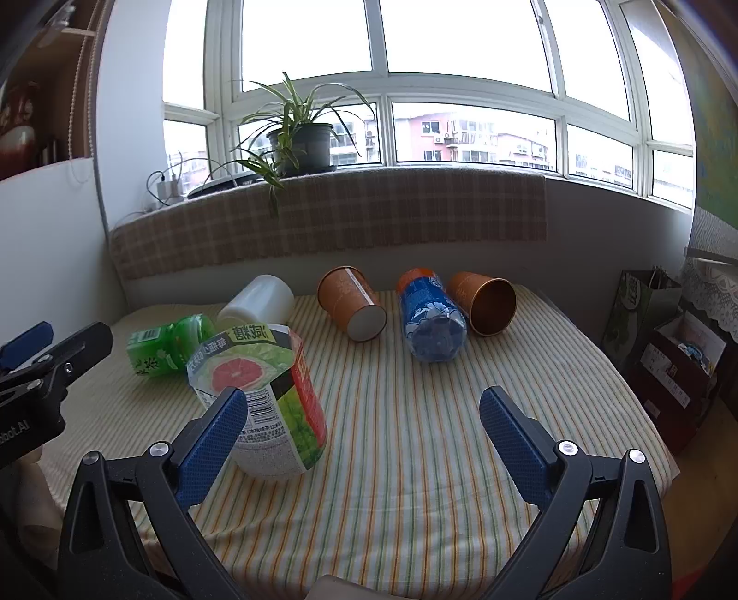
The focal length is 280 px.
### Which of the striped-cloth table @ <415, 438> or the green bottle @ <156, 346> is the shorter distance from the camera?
Pretty sure it's the striped-cloth table.

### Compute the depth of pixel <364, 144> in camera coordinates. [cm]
108.0 cm.

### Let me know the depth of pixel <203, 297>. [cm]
Estimated at 52.6 cm.

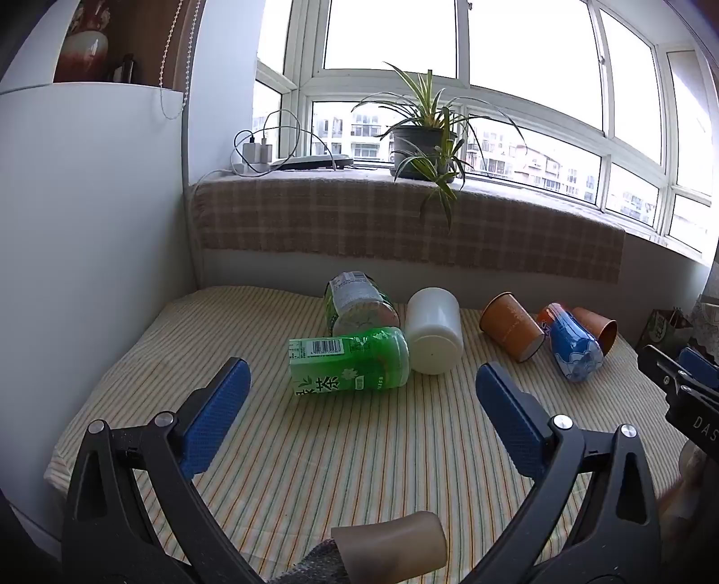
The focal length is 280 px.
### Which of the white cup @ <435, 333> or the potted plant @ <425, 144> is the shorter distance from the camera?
Pretty sure it's the white cup.

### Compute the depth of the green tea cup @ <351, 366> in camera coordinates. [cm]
25.5 cm.

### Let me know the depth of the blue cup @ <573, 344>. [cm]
Estimated at 28.0 cm.

